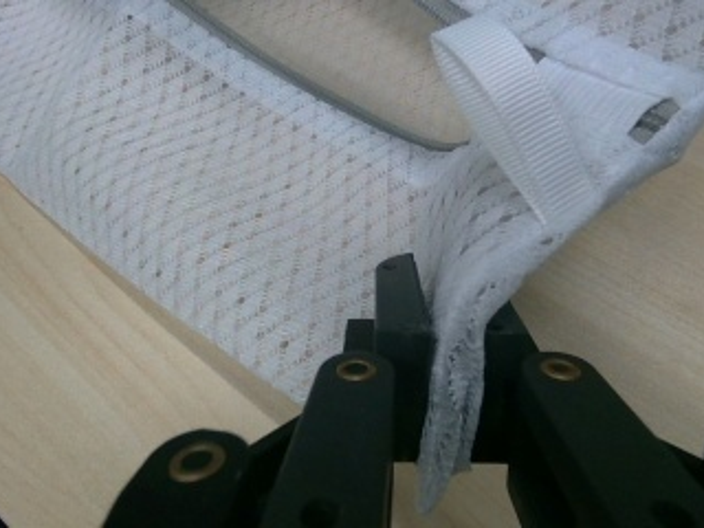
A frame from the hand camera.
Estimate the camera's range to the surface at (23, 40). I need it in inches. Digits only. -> 7.3
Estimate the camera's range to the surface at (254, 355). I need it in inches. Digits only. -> 5.2
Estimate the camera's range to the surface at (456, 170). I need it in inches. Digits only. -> 4.5
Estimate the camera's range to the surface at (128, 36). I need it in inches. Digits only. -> 6.7
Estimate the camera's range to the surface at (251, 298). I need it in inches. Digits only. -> 5.4
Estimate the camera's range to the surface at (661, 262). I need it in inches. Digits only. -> 4.8
